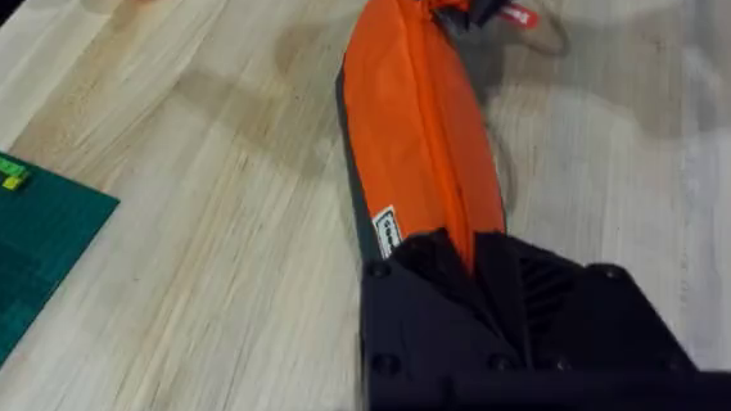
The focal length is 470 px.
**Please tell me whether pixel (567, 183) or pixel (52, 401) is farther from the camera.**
Pixel (567, 183).

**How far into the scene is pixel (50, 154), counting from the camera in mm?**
331 millimeters.

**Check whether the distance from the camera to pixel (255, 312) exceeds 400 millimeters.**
No.

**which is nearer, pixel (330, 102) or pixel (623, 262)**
Pixel (623, 262).

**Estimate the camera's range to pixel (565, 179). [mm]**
313 millimeters.

